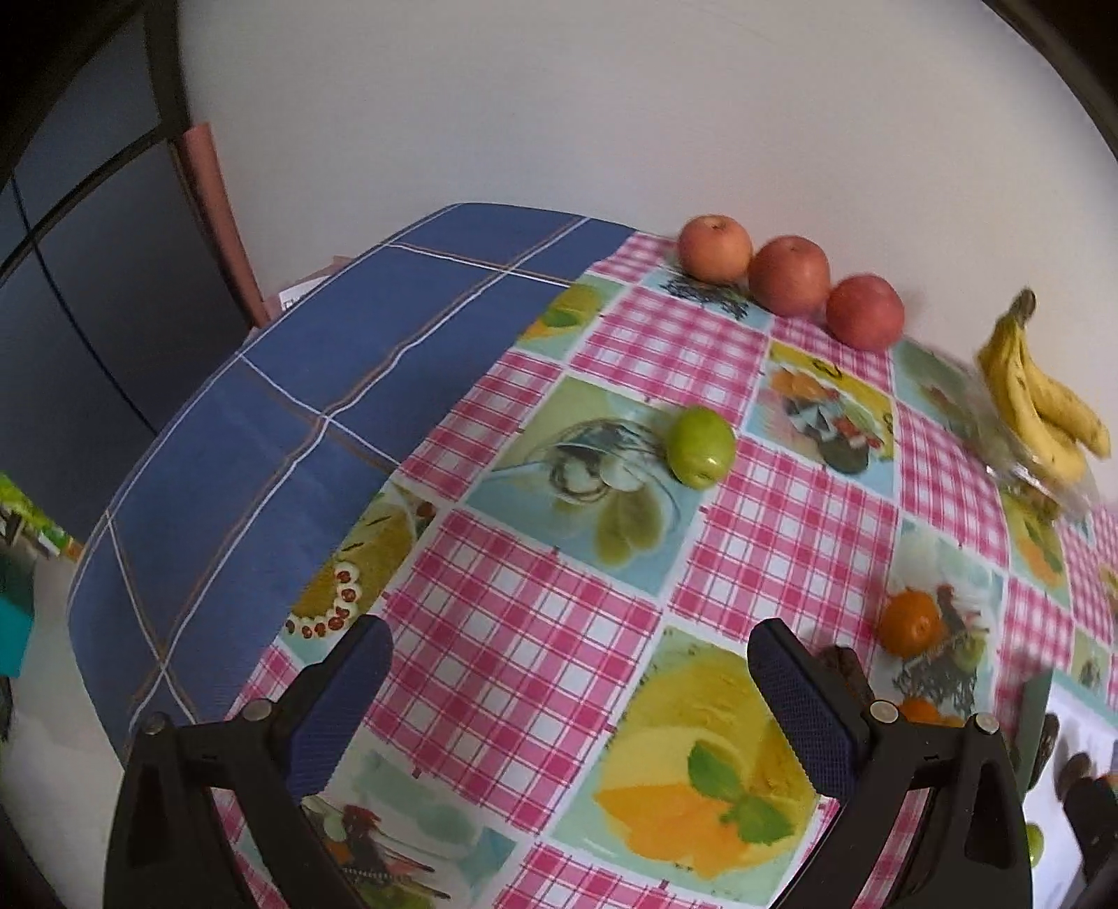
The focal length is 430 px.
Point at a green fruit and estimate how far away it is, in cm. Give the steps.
Position in the image: (700, 446)
Edges: (670, 428), (730, 468)
Size in the image = √((730 − 670)² + (468 − 428)²) = 72 px
Actual size ≈ 3.9 cm
Depth = focal length × actual size ÷ size in the image = 430 × 3.9 ÷ 72 = 23.3 cm
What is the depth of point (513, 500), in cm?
23.5
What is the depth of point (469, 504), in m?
0.23
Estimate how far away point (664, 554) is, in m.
0.22
